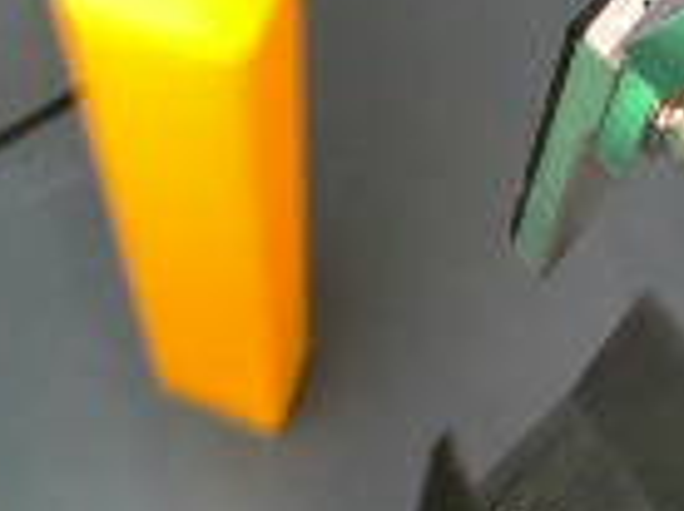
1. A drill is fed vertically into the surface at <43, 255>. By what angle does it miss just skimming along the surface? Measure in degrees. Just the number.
90
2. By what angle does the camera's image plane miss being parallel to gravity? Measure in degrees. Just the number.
58
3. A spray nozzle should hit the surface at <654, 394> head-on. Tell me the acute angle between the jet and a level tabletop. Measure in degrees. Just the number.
39
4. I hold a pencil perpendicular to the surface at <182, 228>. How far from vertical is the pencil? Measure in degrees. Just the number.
89
